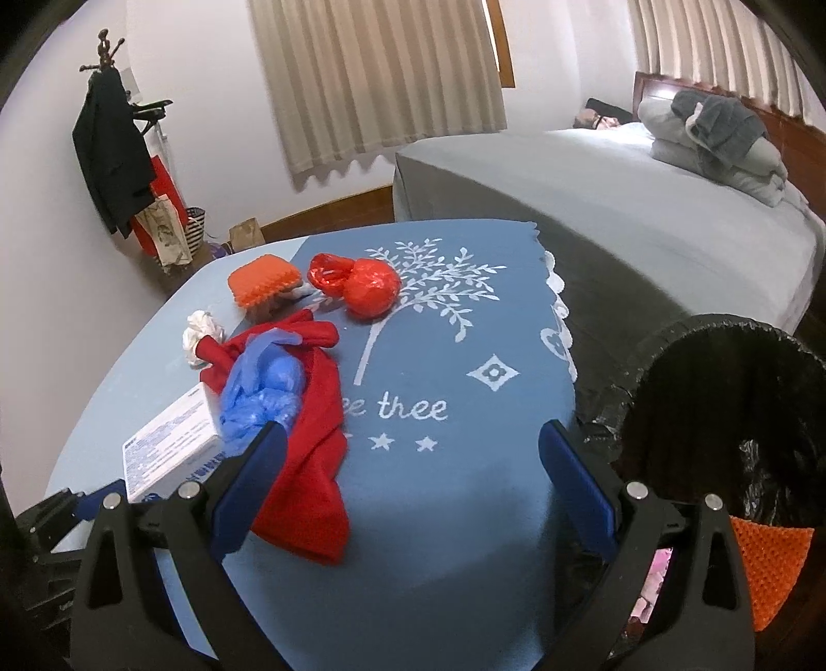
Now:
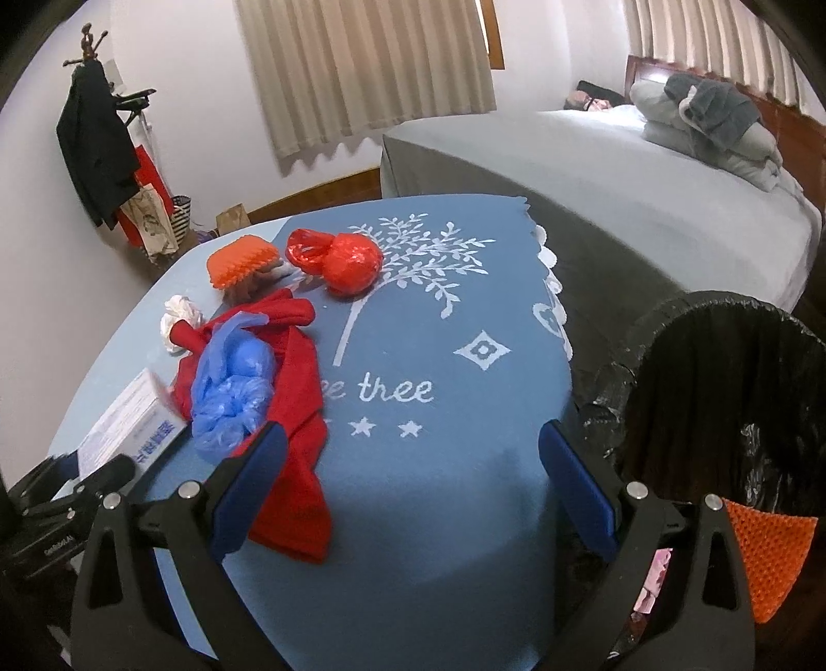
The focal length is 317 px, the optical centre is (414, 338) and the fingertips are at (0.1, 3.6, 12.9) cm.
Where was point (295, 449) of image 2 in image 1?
[317, 460]
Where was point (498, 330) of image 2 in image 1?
[508, 354]
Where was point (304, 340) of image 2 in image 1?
[327, 360]
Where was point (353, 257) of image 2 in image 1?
[373, 283]
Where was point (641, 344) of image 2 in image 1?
[639, 367]
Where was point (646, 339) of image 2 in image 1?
[644, 363]
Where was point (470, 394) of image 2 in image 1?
[481, 413]
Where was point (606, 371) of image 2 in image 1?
[607, 393]
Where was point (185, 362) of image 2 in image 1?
[206, 373]
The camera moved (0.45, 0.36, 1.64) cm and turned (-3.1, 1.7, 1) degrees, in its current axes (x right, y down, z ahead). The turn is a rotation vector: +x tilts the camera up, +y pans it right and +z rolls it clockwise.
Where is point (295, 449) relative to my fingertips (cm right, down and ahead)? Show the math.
Match in image 1: (317, 460)
Lens distortion: too large to triangulate
Depth by eye: about 14.4 cm
Right of the camera: about -6.0 cm
Down from the camera: about 5.6 cm
Offset = (right, down, depth) - fingertips = (-6.0, 5.6, 14.4) - (0.1, 3.6, 12.9) = (-6.1, 2.0, 1.5) cm
Is that point where the fingertips would close? no
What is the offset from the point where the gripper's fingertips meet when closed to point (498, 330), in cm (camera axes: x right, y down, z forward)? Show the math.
Match in image 1: (508, 354)
Lens distortion: small
Without the rotation = (508, 354) rotated by (3.1, -1.7, -1) degrees = (498, 335)
Shift in y = 335 - 330 = 5 px, too small to triangulate
Depth by eye: about 20.4 cm
Right of the camera = (x - centre x) * depth / focal length = (498 - 414) * 20.4 / 317 = 5.4 cm
Down from the camera = (y - centre y) * depth / focal length = (330 - 338) * 20.4 / 317 = -0.5 cm
Offset = (right, down, depth) - fingertips = (5.4, -0.5, 20.4) - (0.1, 3.6, 12.9) = (5.3, -4.1, 7.5) cm
Is that point where the fingertips would close? no
